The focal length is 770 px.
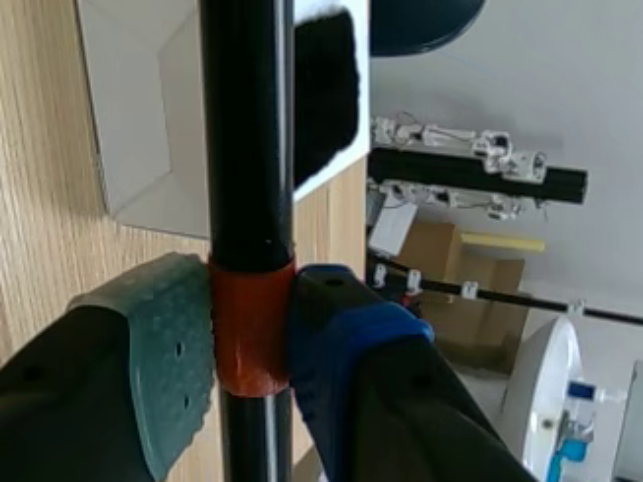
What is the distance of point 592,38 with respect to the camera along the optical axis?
1.70m

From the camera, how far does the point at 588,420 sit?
2362 mm

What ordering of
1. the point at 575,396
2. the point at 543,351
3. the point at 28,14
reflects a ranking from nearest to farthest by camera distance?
the point at 28,14
the point at 543,351
the point at 575,396

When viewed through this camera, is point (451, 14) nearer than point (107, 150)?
No

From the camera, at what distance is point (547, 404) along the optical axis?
7.524 ft

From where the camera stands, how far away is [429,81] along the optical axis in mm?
2001

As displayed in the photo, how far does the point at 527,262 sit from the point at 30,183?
7.730 feet

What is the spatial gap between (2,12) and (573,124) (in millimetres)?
1800

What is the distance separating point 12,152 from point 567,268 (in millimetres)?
2347

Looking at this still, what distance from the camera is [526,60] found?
1825mm

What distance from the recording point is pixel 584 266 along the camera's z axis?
7.974 ft

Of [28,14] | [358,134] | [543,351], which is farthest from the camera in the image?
[543,351]

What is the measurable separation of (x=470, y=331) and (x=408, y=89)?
2.983 feet

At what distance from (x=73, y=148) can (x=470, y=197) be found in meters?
1.66

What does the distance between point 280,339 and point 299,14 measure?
28.2 centimetres

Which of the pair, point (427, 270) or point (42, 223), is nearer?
point (42, 223)

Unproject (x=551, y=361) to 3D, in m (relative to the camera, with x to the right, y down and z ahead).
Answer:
(0.678, 0.355, 2.255)

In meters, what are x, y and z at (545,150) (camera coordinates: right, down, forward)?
(0.592, -0.238, 2.042)

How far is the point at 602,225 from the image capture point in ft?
7.26

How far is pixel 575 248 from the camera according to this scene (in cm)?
237.5

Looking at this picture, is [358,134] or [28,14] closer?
[28,14]

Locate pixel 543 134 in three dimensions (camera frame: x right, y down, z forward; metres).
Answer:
(0.575, -0.274, 1.999)

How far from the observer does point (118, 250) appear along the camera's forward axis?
0.40 meters
